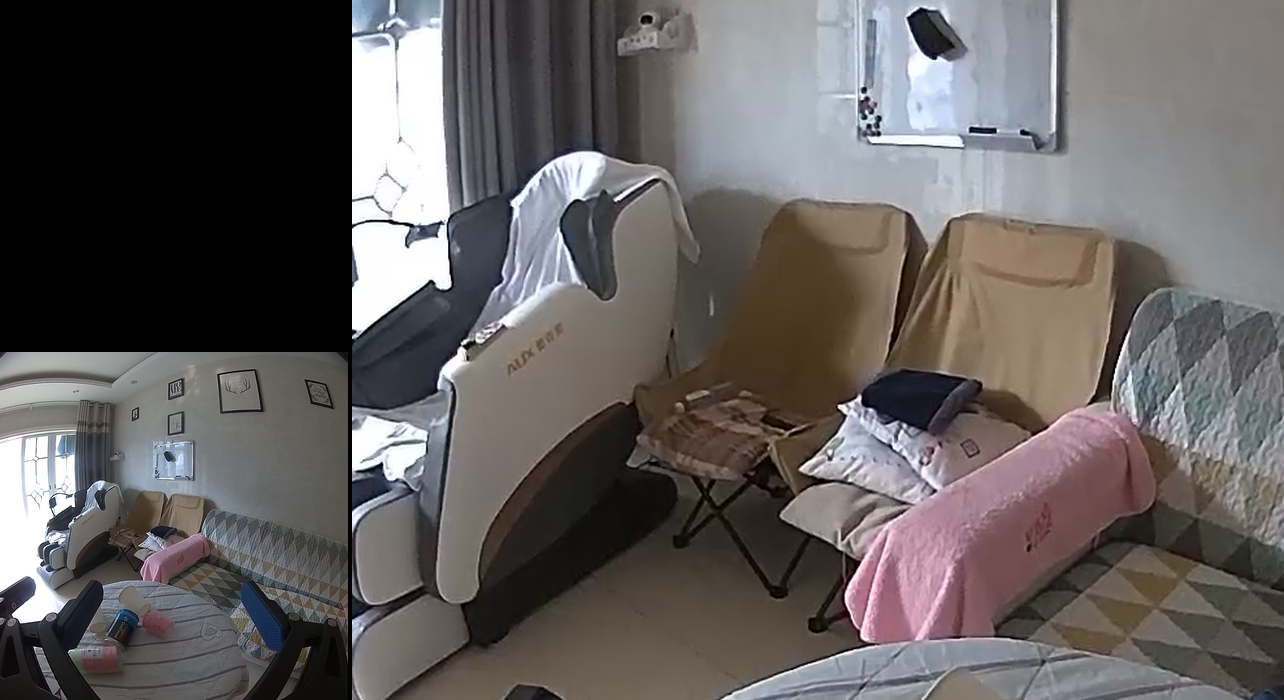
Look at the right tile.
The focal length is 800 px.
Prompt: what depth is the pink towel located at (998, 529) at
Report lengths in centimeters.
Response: 115.6 centimeters.

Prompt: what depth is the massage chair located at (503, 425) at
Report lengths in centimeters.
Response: 159.7 centimeters.

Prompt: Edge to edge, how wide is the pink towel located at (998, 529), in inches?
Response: 8.6 inches.

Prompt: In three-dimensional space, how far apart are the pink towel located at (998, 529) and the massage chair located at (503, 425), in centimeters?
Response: 111.1 centimeters.

